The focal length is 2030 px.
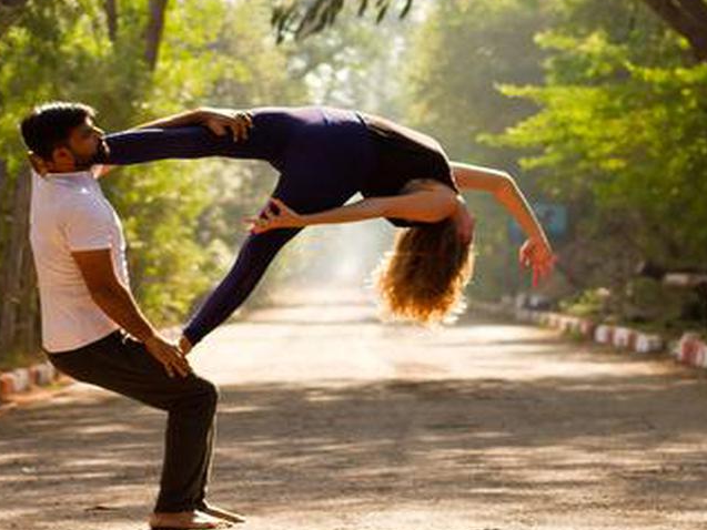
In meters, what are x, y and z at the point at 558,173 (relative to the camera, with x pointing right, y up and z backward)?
(3.81, 1.70, -37.86)

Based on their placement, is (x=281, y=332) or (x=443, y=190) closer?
(x=443, y=190)

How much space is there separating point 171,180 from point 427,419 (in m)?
14.4

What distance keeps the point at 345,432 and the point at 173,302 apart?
19497mm

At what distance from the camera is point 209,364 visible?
25.4 m

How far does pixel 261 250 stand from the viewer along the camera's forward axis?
8.49 metres

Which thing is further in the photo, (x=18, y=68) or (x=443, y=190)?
(x=18, y=68)

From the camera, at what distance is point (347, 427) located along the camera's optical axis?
1428 centimetres

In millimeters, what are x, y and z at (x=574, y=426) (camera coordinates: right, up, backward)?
(1569, -1149, -14552)

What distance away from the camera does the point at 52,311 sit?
8.07 metres

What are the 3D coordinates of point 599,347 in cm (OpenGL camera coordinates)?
(379, -127, -3149)

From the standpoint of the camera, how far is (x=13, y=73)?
67.6 feet

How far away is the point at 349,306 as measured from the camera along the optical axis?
215 ft

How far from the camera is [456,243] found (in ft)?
29.1

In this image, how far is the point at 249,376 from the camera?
871 inches

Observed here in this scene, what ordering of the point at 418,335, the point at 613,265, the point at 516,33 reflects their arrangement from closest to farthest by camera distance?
the point at 418,335
the point at 613,265
the point at 516,33

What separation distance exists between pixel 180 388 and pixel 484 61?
5248 cm

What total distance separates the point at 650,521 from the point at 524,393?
1019 centimetres

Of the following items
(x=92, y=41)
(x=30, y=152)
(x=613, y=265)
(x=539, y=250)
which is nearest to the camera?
(x=30, y=152)

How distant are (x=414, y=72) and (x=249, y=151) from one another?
2186 inches

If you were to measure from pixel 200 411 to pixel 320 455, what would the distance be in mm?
3785

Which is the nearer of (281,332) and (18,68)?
(18,68)

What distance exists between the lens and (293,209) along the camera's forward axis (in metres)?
8.34
